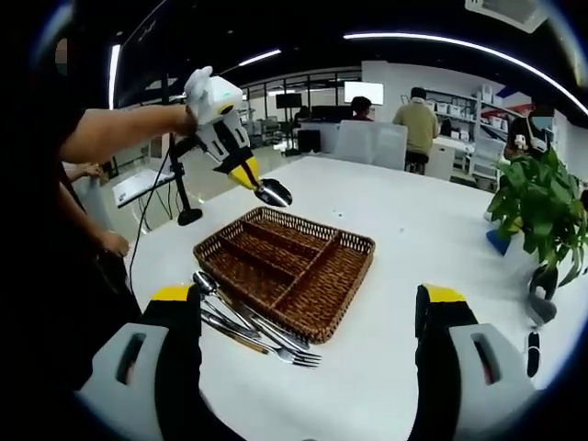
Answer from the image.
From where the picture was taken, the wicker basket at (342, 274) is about 39.4 cm away.
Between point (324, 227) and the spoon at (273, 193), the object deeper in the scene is point (324, 227).
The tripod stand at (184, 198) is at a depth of 80.8 cm.
